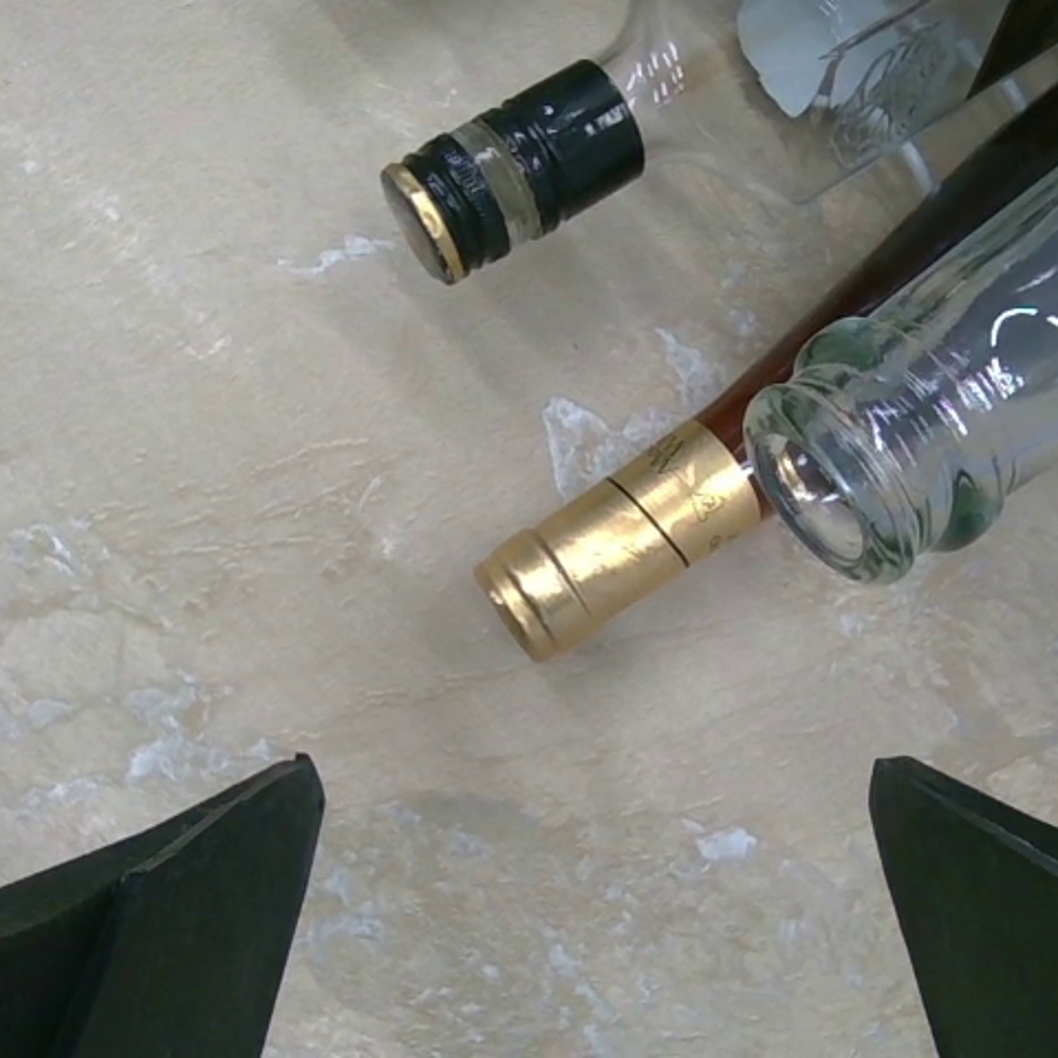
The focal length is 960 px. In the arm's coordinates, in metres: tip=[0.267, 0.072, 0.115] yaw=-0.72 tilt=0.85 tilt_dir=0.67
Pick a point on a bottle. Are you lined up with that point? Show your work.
Bottle: at (649, 523)
Spot straight below the gripper: (516, 716)
Gap right in the picture ≈ 0.025 m
Gap up in the picture ≈ 0.047 m
Picture right, in the arm's axes = (cos(yaw), sin(yaw)) = (cos(-0.72), sin(-0.72)) = (0.752, -0.659)
Picture up, in the arm's axes = (-sin(yaw), cos(yaw)) = (0.659, 0.752)
Move = gap right × picture right + gap up × picture up = 0.025 × (0.752, -0.659) + 0.047 × (0.659, 0.752) = (0.050, 0.019) m
Goal = tip + move = (0.267, 0.072) + (0.050, 0.019) = (0.317, 0.091) m
Length of the move = √(0.050² + 0.019²) = 0.053 m
Lined up (within 0.02 m)? 0.053 ≥ 0.02, so no
